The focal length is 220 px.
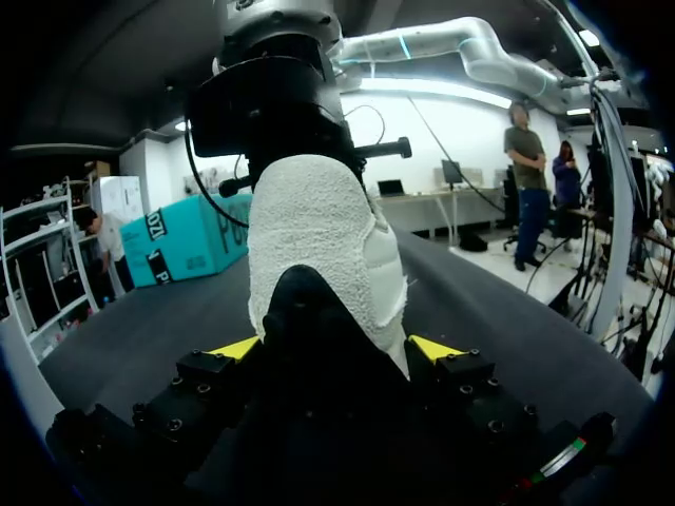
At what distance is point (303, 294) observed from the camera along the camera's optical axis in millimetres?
78

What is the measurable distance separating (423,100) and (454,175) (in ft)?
4.573

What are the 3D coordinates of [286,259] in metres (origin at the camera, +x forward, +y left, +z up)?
(0.081, 0.019, 0.000)

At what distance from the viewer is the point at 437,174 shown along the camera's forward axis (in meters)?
3.066

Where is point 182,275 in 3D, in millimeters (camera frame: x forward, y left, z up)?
(381, 317, -35)

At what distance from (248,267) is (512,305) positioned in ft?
1.366

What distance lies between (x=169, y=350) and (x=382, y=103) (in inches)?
145.99

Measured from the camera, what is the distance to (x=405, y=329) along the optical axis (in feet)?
0.510

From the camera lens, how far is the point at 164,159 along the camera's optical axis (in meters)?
2.602

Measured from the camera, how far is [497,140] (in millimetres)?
2933

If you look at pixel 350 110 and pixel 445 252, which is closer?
pixel 445 252

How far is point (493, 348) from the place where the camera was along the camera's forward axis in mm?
111

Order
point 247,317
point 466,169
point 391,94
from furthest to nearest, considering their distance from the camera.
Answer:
point 466,169, point 391,94, point 247,317

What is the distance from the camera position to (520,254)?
1.707 m

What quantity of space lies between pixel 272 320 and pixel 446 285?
7.51 inches

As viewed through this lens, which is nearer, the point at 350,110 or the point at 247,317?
the point at 247,317

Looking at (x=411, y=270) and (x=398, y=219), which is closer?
(x=411, y=270)

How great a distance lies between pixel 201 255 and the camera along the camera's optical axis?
374 millimetres

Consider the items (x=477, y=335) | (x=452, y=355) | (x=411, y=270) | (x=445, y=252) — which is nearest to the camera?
(x=452, y=355)

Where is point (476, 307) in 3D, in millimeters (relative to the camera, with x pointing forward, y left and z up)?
(161, -119, -42)

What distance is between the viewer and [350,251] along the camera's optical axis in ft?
0.266

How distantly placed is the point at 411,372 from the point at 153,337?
0.259m

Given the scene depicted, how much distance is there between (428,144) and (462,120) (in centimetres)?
94.7
